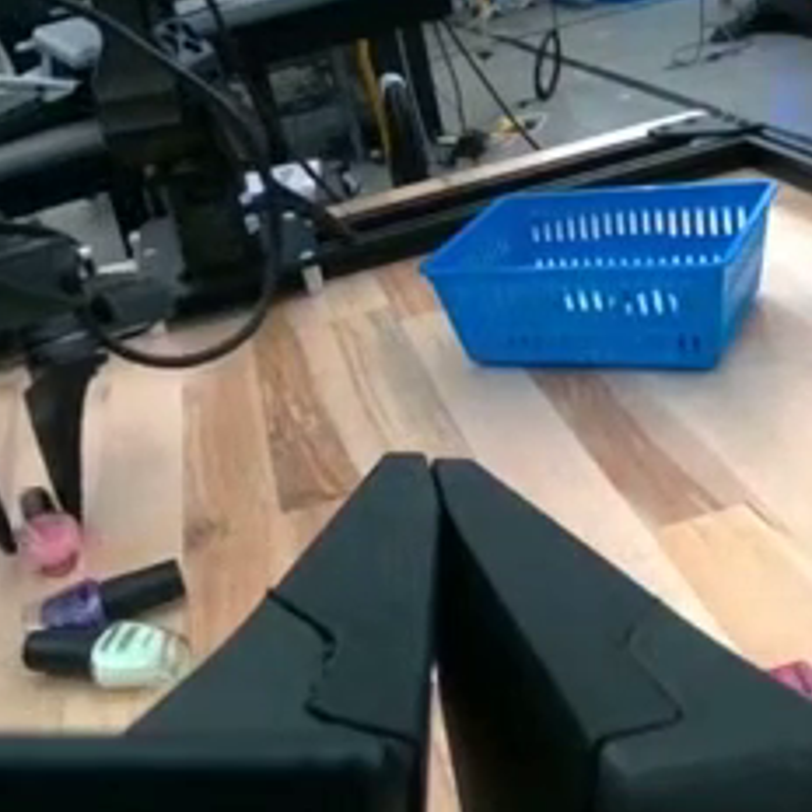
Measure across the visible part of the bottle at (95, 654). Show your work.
Physical span ≈ 6.3 cm
Edge pixels: (22, 654), (187, 654)
Span in the image = 187 - 22 = 165 px
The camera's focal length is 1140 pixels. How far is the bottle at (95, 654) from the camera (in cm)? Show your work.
Depth = focal length × physical span / span in the image = 1140 × 6.3 / 165 = 43.5 cm
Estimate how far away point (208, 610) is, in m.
0.433
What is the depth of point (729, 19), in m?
5.096
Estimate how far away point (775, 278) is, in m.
0.592
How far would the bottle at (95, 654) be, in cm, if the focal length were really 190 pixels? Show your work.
Depth = focal length × physical span / span in the image = 190 × 6.3 / 165 = 7.3 cm
